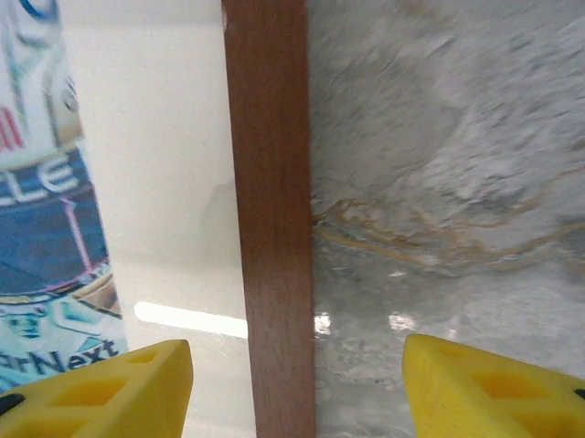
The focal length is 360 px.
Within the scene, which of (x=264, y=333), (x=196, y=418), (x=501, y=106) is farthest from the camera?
(x=196, y=418)

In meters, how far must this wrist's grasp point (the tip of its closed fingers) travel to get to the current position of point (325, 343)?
0.043

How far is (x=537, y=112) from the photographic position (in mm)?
105

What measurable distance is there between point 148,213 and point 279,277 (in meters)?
0.050

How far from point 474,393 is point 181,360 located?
64 millimetres

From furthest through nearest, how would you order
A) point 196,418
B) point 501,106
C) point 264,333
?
1. point 196,418
2. point 264,333
3. point 501,106

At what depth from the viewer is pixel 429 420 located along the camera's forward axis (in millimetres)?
78

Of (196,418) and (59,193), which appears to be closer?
(59,193)

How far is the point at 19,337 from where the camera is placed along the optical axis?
5.43 inches

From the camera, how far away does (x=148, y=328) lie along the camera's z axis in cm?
13.5

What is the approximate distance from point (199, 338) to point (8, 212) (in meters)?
0.080

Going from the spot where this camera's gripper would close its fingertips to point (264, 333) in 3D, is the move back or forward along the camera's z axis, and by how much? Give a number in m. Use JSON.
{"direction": "forward", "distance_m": 0.033}

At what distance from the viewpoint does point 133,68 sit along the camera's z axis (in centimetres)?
10.8

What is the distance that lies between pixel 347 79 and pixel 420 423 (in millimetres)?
94

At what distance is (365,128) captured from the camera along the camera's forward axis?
0.110 metres

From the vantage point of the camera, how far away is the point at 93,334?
0.448ft

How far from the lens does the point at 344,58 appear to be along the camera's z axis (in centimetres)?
10.4

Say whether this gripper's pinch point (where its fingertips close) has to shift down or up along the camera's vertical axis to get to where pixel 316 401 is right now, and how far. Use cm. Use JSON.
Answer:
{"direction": "down", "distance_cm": 3.7}

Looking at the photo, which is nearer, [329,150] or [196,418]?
[329,150]

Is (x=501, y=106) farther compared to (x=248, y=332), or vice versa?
(x=248, y=332)

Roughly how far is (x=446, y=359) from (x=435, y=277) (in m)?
0.051

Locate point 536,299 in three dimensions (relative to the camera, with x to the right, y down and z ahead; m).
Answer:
(0.084, 0.028, 0.123)

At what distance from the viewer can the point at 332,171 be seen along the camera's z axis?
4.49 inches

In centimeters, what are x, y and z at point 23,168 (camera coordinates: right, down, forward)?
(-9.0, -1.7, 11.8)

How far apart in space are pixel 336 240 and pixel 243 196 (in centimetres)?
3.5

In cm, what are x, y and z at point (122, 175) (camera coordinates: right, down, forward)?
(-5.7, -1.5, 11.8)

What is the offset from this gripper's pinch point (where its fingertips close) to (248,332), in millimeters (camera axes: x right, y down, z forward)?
(-17, 5, 33)
